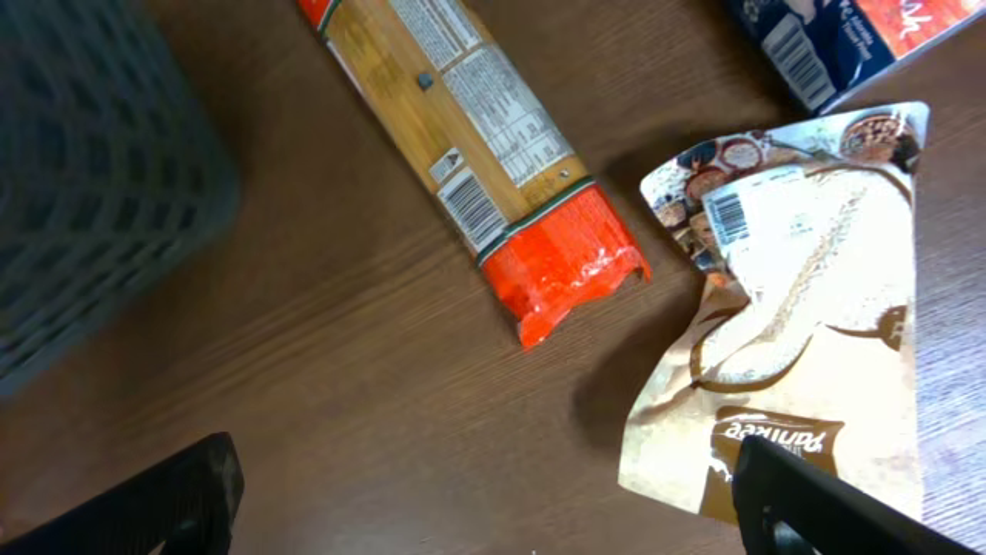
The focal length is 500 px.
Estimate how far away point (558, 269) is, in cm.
27.9
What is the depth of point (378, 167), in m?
0.34
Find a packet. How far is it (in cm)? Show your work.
Pixel: (498, 167)
Edges: (418, 174), (535, 97)
Size in pixels = √((535 − 418)² + (174 − 97)²) = 140 px
Actual size ≈ 8.3 cm
Depth = focal length × actual size / size in pixels = 500 × 8.3 / 140 = 29.6 cm
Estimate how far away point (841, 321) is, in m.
0.26
